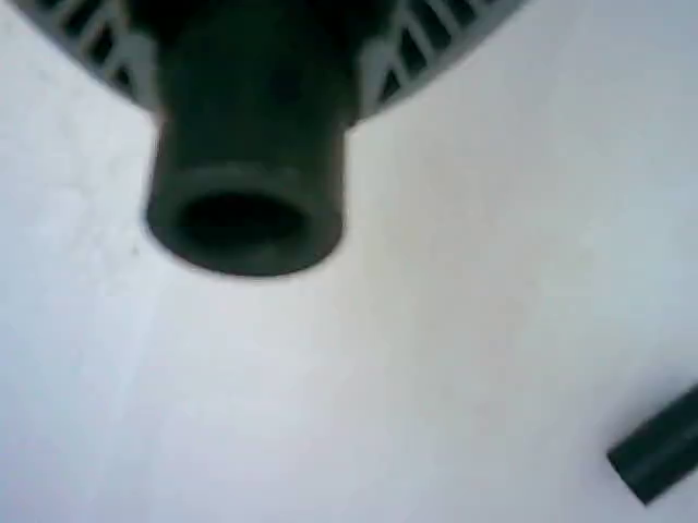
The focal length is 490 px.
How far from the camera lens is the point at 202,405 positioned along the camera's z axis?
0.275 metres

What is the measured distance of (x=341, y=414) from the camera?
0.881ft

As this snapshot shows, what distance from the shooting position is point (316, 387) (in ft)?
0.901

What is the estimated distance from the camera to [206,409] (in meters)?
0.274

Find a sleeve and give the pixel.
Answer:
[245,191]

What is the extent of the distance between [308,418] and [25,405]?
0.163m

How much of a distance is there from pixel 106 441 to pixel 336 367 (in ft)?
0.432

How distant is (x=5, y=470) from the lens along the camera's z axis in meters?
0.268

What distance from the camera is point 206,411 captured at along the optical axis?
10.78 inches

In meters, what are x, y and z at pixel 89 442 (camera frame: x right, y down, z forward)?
(-0.149, 0.099, 0.271)

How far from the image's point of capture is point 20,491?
26.3cm

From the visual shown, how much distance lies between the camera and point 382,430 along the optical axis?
264mm

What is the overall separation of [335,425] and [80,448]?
14.1 cm

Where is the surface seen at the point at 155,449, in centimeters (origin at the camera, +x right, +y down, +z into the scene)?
(-11.1, 10.2, 26.8)

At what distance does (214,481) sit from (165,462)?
0.096ft
